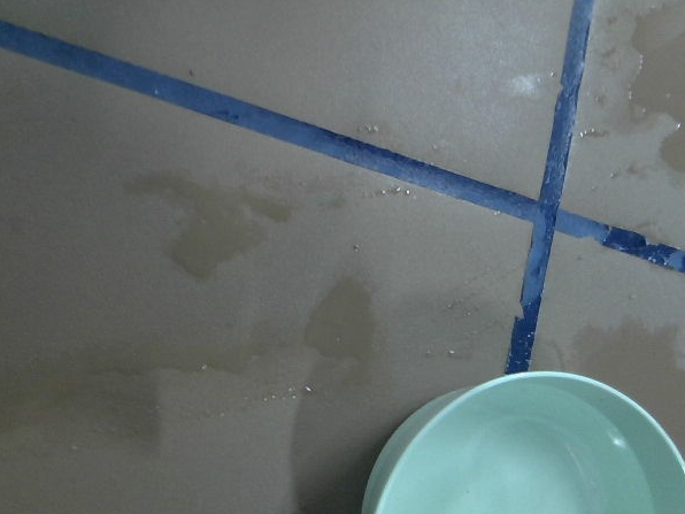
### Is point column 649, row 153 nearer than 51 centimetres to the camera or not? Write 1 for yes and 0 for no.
1

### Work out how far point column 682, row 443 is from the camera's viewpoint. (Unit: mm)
234 millimetres.

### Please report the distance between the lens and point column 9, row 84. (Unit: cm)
18.4 centimetres.

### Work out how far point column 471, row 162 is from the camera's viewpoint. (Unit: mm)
223 millimetres.

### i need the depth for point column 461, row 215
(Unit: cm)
22.0 centimetres.

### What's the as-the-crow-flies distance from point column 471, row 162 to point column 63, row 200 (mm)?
157 millimetres.

